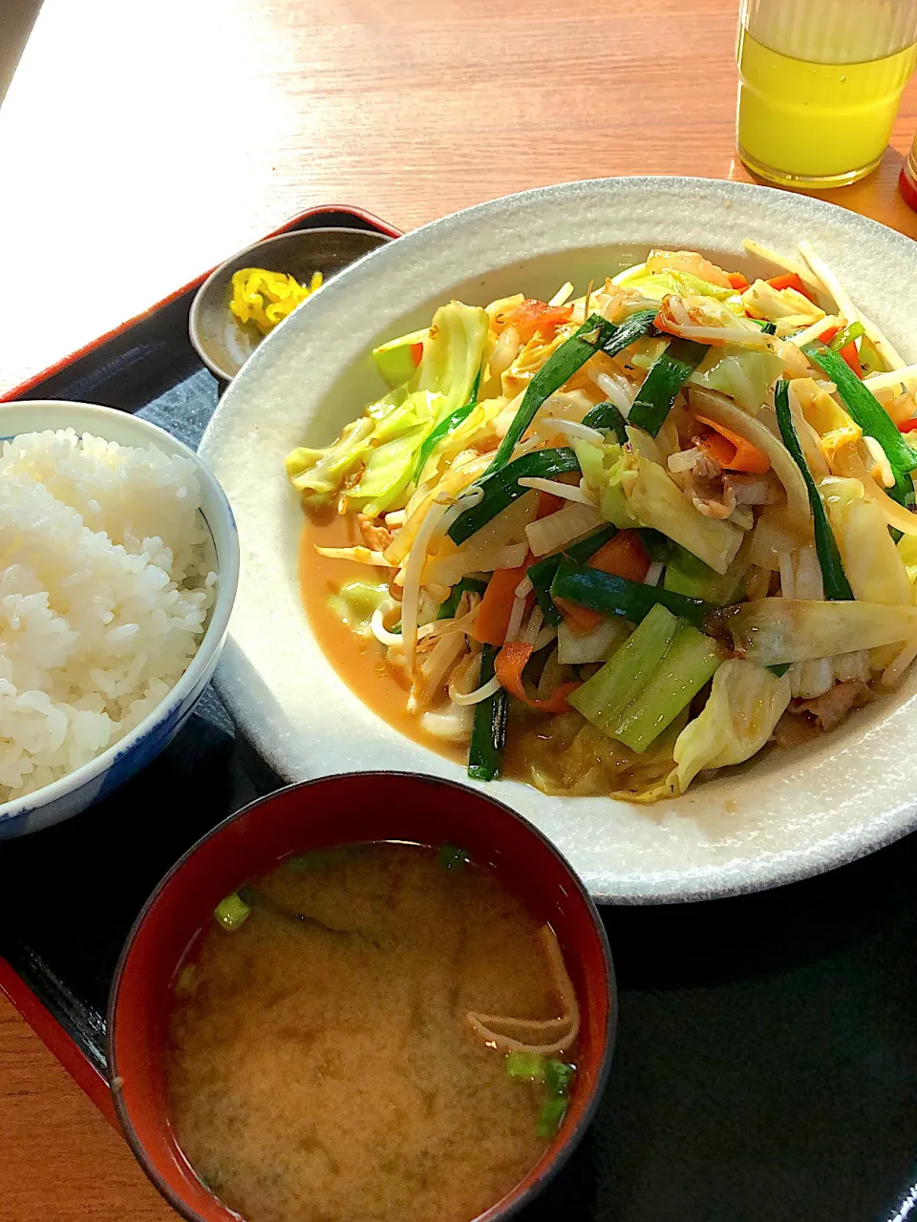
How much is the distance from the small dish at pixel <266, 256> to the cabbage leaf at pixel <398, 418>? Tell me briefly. Just about 9.0 centimeters.
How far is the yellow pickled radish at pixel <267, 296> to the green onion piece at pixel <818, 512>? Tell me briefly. Close to 21.5 centimeters.
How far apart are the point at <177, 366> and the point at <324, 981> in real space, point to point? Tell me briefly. Roughly 26.4 centimeters in a straight line.
